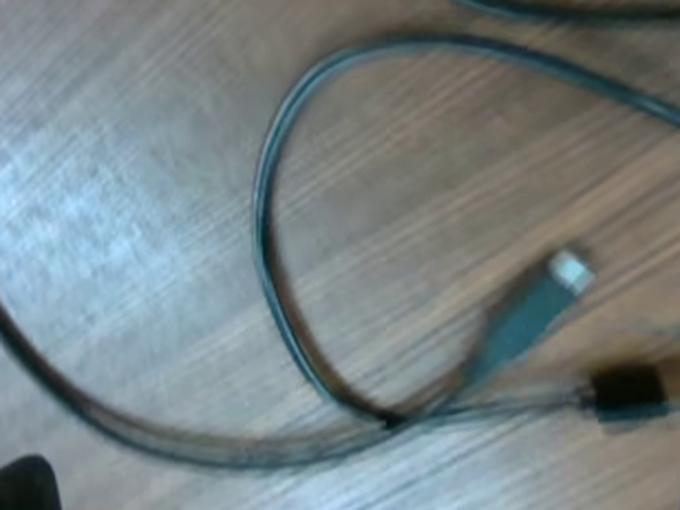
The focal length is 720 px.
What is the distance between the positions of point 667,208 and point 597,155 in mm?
21

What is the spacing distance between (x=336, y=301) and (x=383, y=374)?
24 mm

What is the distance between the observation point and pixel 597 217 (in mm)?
163

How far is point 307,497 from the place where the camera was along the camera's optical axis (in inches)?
8.34

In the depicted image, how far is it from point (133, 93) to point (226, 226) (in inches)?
1.54

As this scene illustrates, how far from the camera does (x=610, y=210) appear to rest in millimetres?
162

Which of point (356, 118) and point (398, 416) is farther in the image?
point (398, 416)

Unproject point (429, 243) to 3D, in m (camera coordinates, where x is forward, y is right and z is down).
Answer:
(0.174, 0.022, -0.003)

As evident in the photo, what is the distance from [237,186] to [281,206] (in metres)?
0.012

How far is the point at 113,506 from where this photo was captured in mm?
228

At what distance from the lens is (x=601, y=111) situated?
154 millimetres

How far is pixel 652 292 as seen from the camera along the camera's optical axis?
0.167 meters

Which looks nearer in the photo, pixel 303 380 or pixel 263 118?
pixel 263 118

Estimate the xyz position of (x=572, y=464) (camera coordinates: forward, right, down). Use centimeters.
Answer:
(18.9, 6.2, 5.6)

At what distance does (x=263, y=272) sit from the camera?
18.5 centimetres

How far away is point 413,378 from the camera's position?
0.621 ft

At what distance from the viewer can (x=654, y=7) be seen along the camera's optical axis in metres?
0.144

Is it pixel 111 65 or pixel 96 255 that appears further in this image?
pixel 96 255

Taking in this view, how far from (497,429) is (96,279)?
0.115 meters

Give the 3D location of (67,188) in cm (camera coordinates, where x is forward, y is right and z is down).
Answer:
(19.0, -7.0, -1.7)

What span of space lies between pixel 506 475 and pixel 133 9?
15.3 centimetres
